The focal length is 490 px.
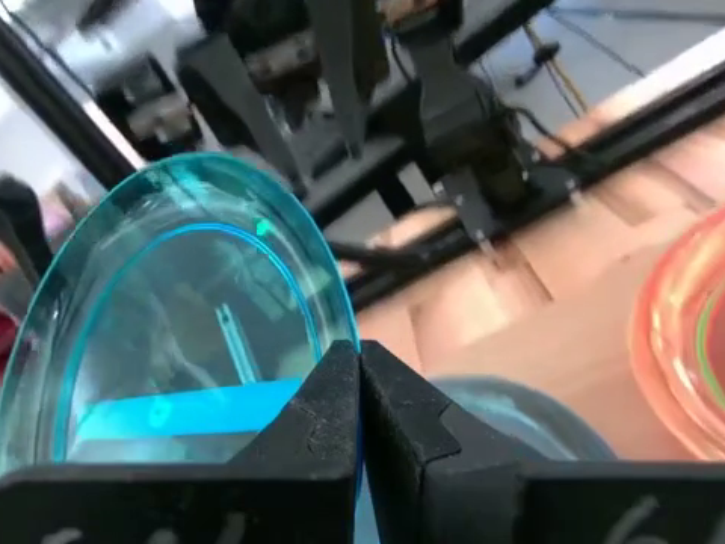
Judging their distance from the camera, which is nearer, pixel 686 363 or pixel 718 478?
pixel 718 478

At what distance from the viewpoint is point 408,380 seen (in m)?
0.084

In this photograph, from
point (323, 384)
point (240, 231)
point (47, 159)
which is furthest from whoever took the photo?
point (47, 159)

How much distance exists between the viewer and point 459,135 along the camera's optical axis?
20.91 inches

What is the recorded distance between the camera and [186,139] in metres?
0.250

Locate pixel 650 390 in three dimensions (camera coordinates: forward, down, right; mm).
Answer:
(183, 42, 102)

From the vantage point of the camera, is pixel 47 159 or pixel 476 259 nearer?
pixel 476 259

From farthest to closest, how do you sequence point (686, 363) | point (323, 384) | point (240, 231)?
point (686, 363) > point (240, 231) > point (323, 384)

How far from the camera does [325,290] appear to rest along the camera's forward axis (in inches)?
5.08

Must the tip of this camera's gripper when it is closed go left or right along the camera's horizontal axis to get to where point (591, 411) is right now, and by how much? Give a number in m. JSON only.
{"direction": "right", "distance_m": 0.089}

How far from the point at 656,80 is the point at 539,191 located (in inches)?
9.39

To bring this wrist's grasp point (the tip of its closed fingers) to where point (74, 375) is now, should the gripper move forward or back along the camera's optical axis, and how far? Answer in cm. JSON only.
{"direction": "forward", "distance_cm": 4.7}

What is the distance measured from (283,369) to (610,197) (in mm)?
499

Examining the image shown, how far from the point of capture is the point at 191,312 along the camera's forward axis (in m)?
0.150

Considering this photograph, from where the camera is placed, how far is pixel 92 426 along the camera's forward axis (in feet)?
0.477

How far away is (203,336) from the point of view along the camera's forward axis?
146 millimetres

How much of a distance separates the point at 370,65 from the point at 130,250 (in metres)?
0.152

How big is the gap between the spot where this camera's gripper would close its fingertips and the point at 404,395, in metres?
0.033

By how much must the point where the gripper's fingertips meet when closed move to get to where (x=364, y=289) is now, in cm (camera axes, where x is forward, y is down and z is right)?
(53.1, 0.4, 0.2)

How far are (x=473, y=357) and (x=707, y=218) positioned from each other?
0.115 m

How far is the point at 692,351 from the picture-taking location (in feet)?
0.632

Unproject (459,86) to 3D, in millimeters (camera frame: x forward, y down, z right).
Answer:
(511, -190, 98)

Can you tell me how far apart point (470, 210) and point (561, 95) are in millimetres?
886

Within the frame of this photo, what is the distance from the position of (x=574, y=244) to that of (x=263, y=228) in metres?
0.438

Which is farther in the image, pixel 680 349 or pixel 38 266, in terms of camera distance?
pixel 38 266

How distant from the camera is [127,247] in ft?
0.537

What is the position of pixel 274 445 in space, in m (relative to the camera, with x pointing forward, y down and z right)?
(0.060, 0.022, -0.011)
